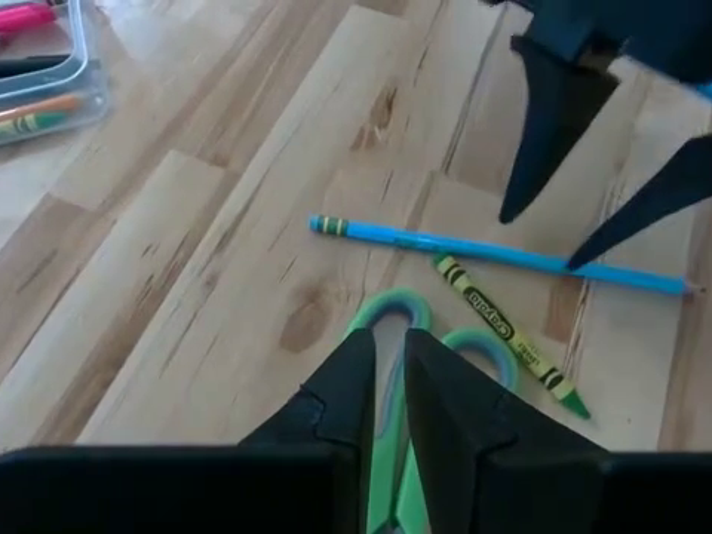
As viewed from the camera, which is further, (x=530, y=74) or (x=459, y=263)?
(x=459, y=263)

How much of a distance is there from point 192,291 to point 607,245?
7.08 inches

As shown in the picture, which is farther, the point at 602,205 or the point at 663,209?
the point at 602,205

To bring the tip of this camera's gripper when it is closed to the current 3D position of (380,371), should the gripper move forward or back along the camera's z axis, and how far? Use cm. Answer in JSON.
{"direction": "forward", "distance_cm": 9.7}

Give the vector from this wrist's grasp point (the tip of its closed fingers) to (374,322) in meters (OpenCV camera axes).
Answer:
(-0.001, 0.005, 0.106)

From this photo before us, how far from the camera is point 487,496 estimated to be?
6.0 centimetres

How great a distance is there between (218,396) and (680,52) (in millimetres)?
206

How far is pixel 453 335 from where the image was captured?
208 mm

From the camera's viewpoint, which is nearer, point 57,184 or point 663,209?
point 663,209

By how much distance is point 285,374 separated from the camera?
20.6 cm

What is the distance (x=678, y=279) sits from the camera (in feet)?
0.744

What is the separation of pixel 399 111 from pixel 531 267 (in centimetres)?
11.2

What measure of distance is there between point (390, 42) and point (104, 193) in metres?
0.186

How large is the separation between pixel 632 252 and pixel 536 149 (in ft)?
0.271

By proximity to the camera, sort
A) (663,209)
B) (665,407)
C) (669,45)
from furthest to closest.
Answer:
1. (665,407)
2. (663,209)
3. (669,45)

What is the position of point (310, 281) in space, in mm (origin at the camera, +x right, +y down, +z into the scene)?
(-21, 7, 225)

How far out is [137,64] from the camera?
282 millimetres

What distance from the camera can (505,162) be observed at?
25.5 centimetres

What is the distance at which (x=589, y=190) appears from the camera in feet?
0.813

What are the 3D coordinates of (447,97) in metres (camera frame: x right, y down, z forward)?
(0.052, -0.097, 0.274)

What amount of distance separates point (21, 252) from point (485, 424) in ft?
0.805

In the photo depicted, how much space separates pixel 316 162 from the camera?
0.832 feet

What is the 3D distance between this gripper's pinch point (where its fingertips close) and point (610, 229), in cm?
12.4

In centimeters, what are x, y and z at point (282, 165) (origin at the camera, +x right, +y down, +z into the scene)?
(-3.9, -5.3, 25.3)

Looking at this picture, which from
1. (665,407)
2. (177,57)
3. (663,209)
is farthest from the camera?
(177,57)

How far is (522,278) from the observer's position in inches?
8.92

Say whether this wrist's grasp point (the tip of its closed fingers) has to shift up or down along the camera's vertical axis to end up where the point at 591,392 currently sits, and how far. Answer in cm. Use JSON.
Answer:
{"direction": "down", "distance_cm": 3.4}
